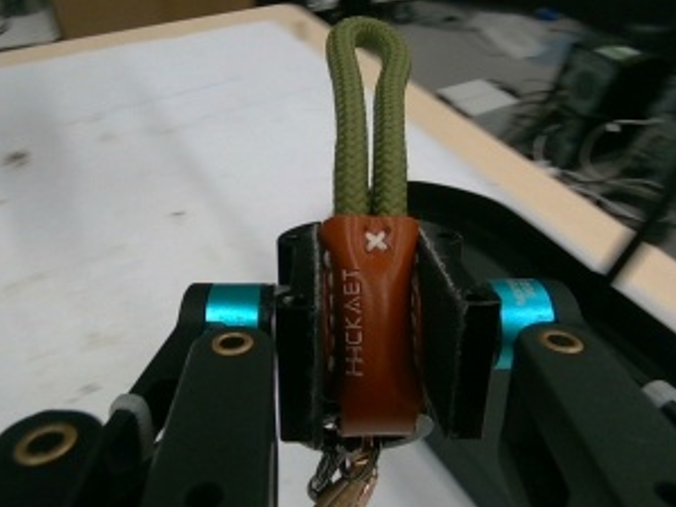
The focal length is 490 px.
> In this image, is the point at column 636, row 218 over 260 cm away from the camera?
Nope.
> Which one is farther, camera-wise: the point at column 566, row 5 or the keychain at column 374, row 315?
The point at column 566, row 5.
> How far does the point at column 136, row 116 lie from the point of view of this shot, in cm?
About 44.9 cm.
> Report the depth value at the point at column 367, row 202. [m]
About 0.098 m.
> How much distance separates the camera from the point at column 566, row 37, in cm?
About 237.3 cm.
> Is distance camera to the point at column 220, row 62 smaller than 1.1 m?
Yep.
